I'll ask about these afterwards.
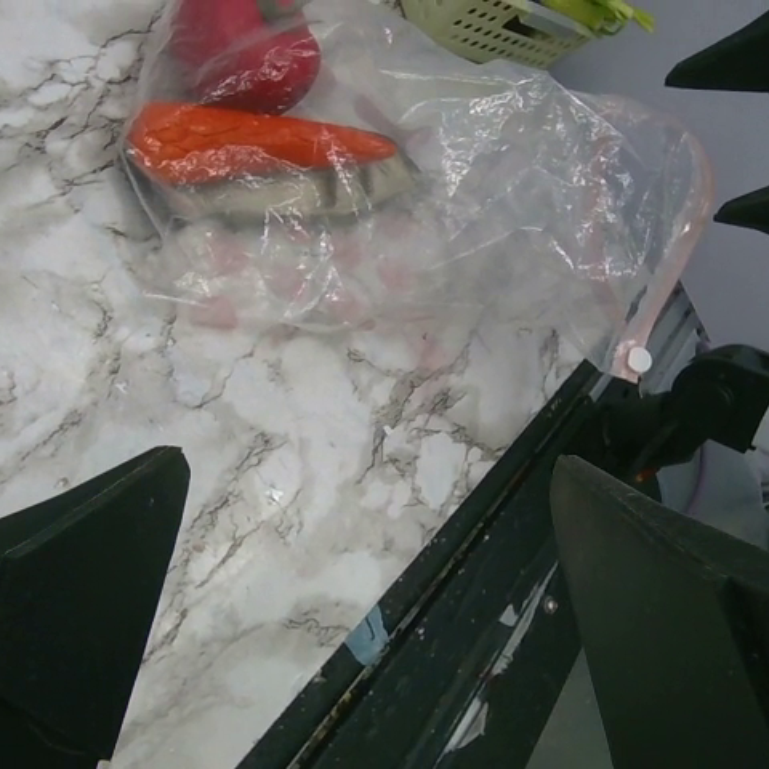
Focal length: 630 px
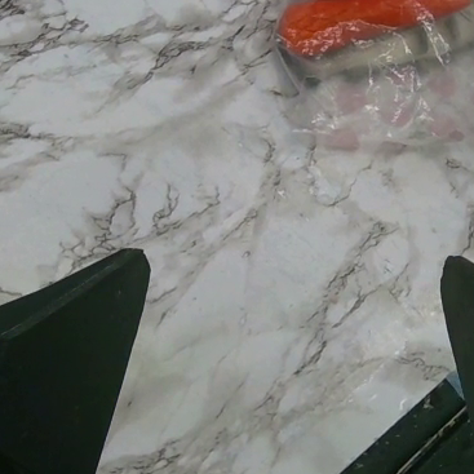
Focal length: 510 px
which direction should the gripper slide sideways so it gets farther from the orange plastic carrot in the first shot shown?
right

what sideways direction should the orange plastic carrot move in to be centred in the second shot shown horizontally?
left

